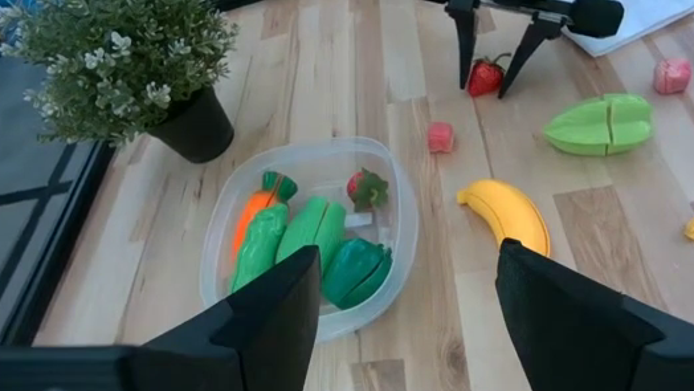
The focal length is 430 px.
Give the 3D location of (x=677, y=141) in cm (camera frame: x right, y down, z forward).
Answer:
(26.7, -4.4, 33.1)

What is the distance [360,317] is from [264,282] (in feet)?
0.703

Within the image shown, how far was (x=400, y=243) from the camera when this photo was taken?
0.303 metres

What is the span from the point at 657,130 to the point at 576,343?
35.8 centimetres

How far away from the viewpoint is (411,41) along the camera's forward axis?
0.504 meters

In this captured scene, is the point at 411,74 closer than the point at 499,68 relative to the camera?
No

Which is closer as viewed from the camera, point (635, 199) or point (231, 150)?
point (635, 199)

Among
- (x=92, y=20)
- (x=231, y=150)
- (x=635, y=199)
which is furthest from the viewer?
(x=231, y=150)

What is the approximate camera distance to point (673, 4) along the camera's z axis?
39.9cm

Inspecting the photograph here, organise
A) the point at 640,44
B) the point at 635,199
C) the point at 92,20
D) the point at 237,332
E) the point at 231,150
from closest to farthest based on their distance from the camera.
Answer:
the point at 237,332 < the point at 635,199 < the point at 92,20 < the point at 640,44 < the point at 231,150

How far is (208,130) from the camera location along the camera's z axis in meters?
0.461

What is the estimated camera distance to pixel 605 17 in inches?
13.24

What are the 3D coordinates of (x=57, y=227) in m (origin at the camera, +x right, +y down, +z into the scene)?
(-0.316, 0.035, 0.480)

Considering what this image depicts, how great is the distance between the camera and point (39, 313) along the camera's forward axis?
17.08 inches

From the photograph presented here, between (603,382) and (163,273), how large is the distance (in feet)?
1.372

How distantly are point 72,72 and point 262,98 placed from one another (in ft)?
0.691

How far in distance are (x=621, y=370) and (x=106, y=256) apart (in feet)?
1.617

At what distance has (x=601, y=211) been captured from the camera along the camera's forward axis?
0.319 meters

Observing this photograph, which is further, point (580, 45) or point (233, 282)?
point (580, 45)

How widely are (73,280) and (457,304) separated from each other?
0.389 meters

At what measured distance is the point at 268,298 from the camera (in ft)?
0.248

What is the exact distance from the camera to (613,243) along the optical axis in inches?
11.95

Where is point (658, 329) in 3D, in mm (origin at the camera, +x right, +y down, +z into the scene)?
(45, 19, 60)
